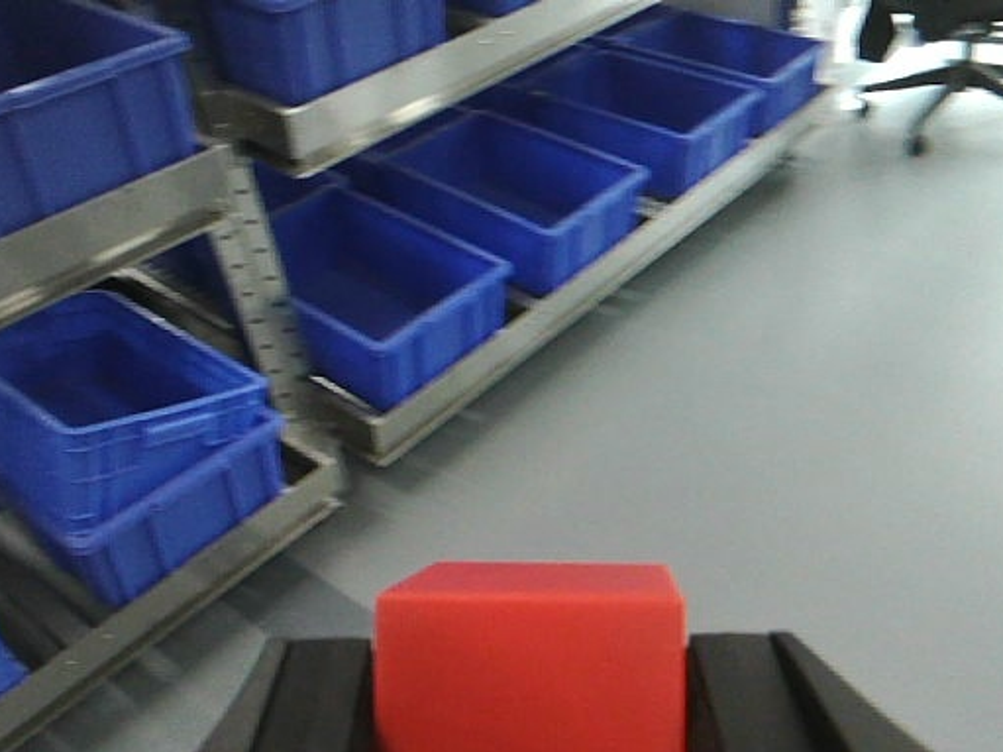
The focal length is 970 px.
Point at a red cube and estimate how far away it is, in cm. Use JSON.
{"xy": [528, 678], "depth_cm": 10.2}
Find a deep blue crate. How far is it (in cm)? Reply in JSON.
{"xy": [83, 362], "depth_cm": 162.5}
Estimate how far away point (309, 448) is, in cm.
165.2
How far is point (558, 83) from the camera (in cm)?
242.4
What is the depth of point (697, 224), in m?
2.33
